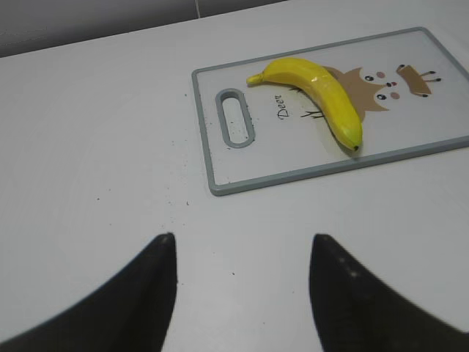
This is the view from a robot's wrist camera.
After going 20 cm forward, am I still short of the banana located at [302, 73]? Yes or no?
yes
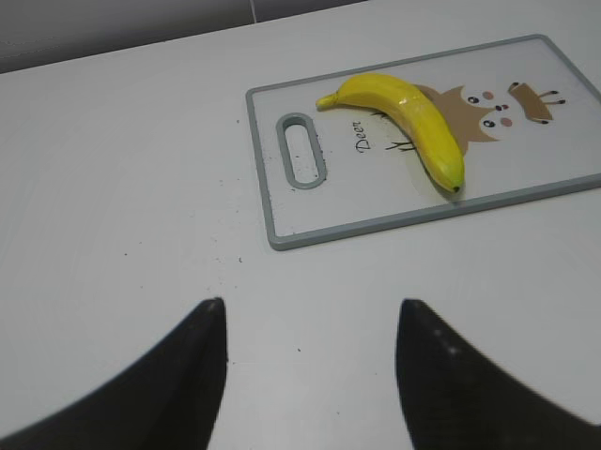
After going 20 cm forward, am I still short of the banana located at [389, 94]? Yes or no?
yes
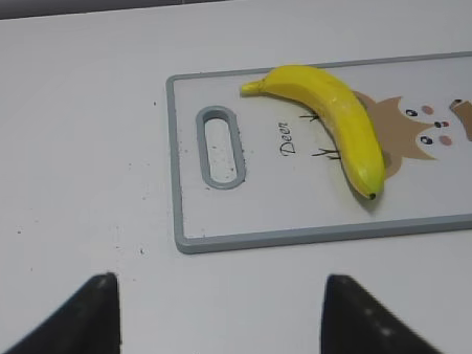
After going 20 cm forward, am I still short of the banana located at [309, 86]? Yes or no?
yes
